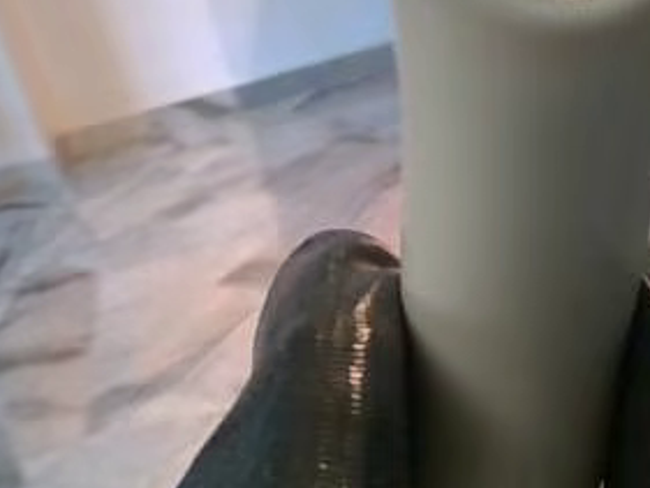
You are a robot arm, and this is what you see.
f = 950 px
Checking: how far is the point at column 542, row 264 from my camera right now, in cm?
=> 6.9 cm.
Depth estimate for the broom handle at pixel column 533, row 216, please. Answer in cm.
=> 6.8 cm.
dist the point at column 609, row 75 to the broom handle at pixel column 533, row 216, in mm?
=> 12 mm.
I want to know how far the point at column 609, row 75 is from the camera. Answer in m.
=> 0.061 m.
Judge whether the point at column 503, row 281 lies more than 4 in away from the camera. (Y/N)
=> N.
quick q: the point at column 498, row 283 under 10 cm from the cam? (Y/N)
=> Y.
